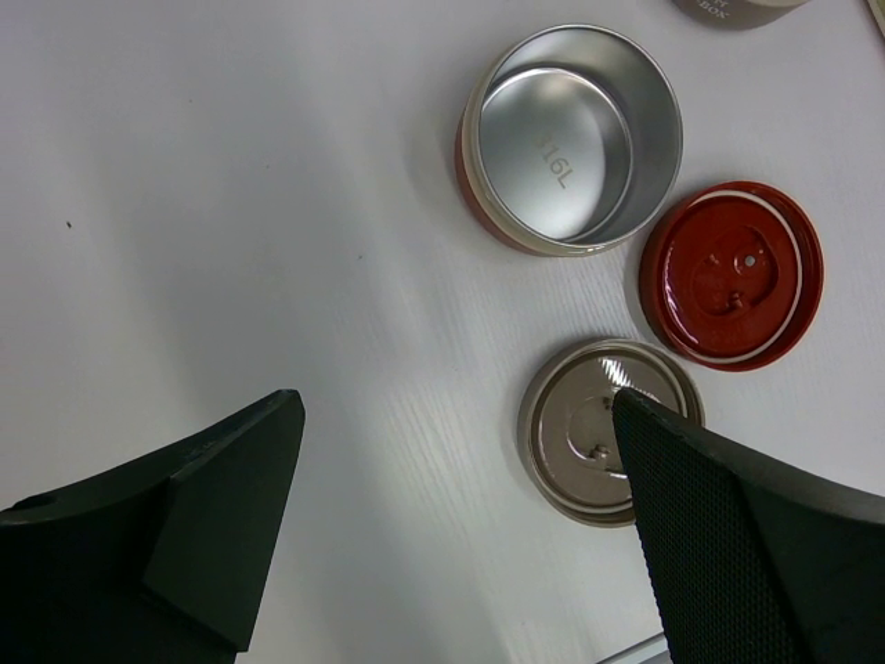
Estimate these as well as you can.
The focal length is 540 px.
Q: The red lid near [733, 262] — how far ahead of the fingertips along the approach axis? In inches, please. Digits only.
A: 7
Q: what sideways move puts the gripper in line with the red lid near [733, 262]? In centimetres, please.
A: 18 to the right
